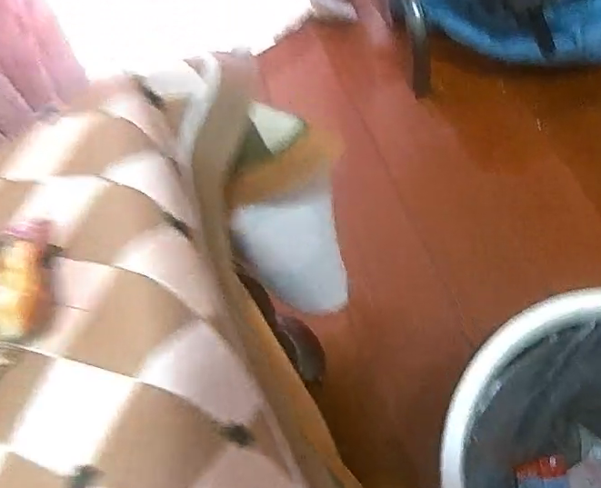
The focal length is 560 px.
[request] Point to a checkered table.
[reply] (130, 453)
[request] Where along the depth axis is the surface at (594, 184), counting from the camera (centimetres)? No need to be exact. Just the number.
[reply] 70
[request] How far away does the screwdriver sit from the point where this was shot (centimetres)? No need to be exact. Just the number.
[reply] No screwdriver in view
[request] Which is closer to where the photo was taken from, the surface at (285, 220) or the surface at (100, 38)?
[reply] surface at (285, 220)
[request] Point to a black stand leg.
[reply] (412, 26)
